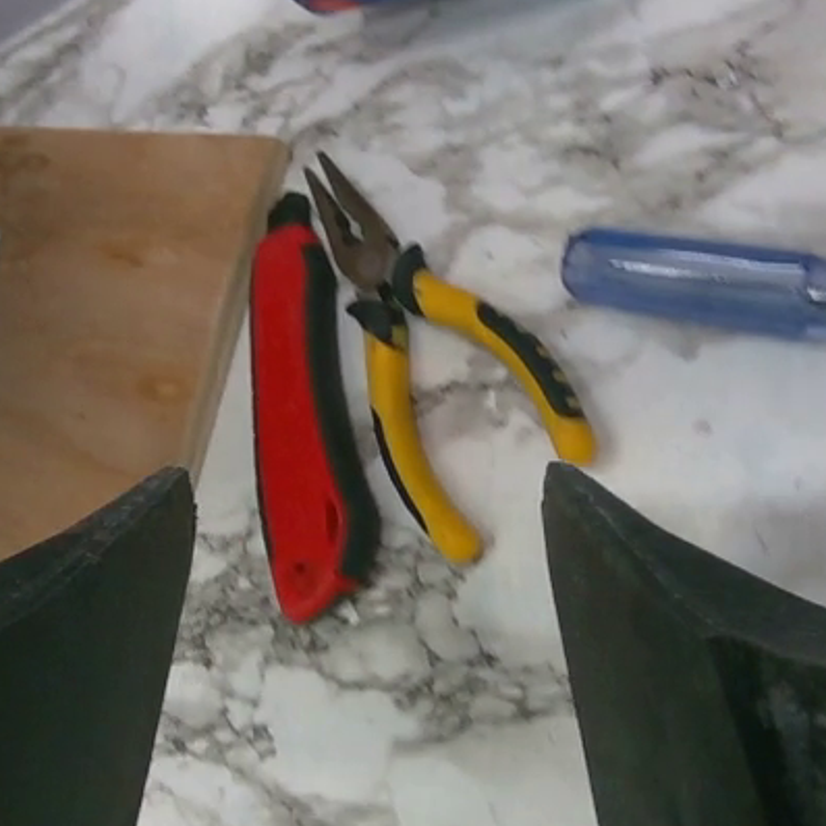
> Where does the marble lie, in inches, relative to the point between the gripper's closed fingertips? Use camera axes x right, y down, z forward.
[4.8, -4.3, 3.0]
